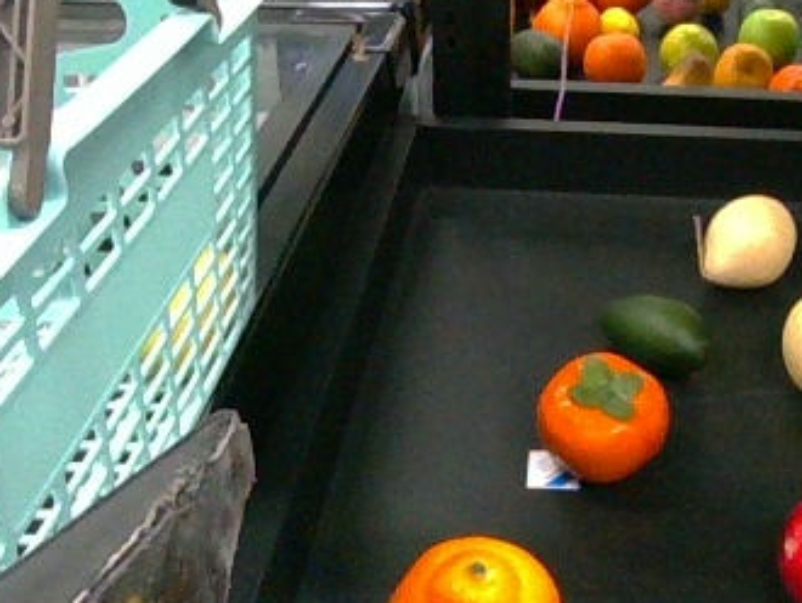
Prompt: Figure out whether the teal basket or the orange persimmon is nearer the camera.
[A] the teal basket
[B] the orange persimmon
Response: A

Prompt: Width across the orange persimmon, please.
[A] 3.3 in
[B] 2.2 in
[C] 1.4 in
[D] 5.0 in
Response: A

